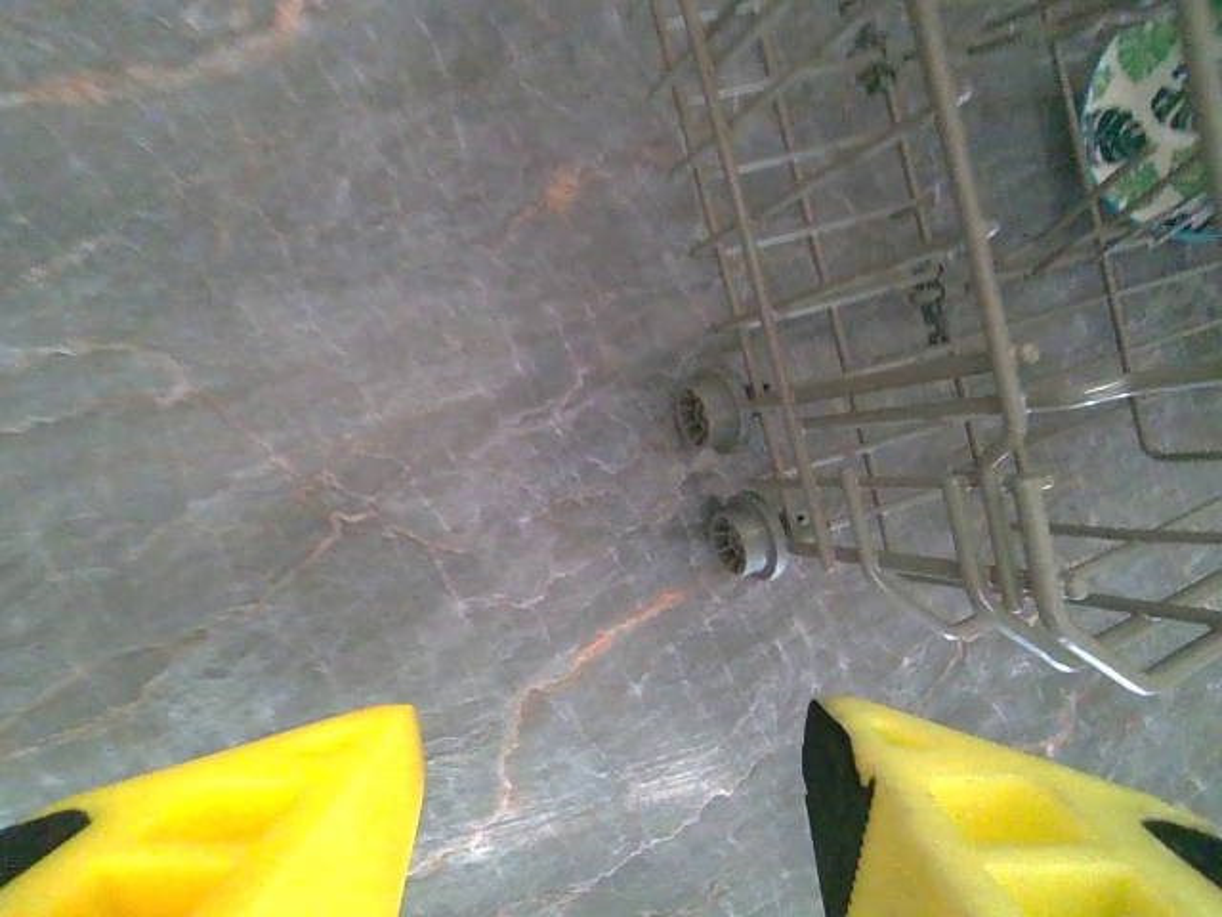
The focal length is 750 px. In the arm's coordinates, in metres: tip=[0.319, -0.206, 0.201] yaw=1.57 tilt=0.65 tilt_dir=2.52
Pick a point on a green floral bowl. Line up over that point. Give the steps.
Green floral bowl: at (1142, 115)
Where the gripper would land: (401, 593)
Offset right in the picture: about 0.361 m
Offset up in the picture: about 0.225 m
Picture right, in the arm's axes = (cos(yaw), sin(yaw)) = (cos(1.57), sin(1.57)) = (0.001, 1.000)
Picture up, in the arm's axes = (-sin(yaw), cos(yaw)) = (-1.000, 0.001)
Move = offset right * picture right + offset up * picture up = 0.361 * (0.001, 1.000) + 0.225 * (-1.000, 0.001) = (-0.225, 0.361) m
Target = tip + move = (0.319, -0.206) + (-0.225, 0.361) = (0.094, 0.155) m
Distance to move = sqrt((-0.225)^2 + 0.361^2) = 0.425 m
Lined up before moving (within 0.02 m)? 0.425 >= 0.02, so no
